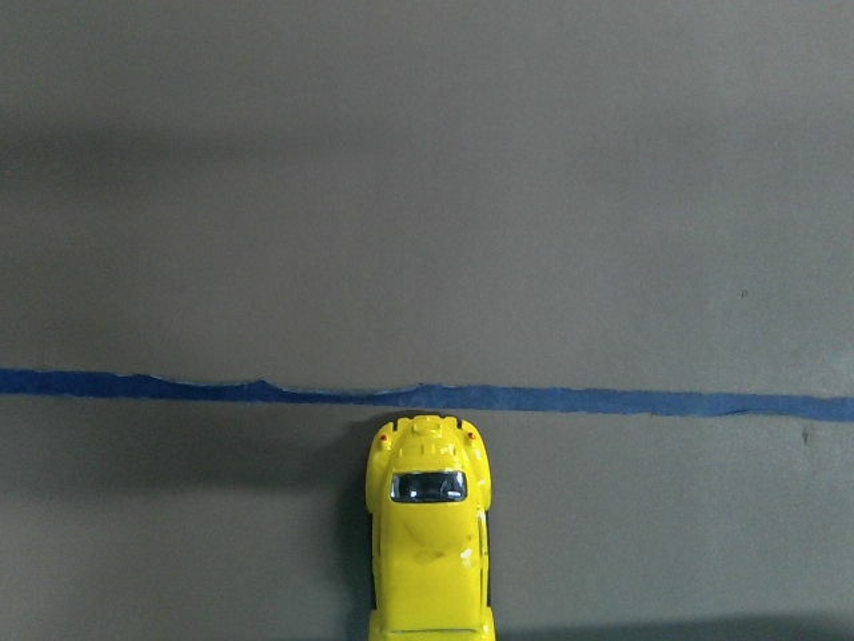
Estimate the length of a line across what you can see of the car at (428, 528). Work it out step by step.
Real span: about 4.1 cm
Opposite edges: (372, 529), (488, 527)
Span in the image = sqrt((488 - 372)^2 + (529 - 527)^2) = 116 px
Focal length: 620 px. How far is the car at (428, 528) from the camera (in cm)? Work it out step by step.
Distance = focal length * real span / span in the image = 620 * 4.1 / 116 = 21.9 cm
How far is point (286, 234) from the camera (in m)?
0.248
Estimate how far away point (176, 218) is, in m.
0.247
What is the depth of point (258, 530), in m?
0.248
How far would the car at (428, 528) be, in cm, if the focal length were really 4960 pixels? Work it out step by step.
Distance = focal length * real span / span in the image = 4960 * 4.1 / 116 = 175.3 cm
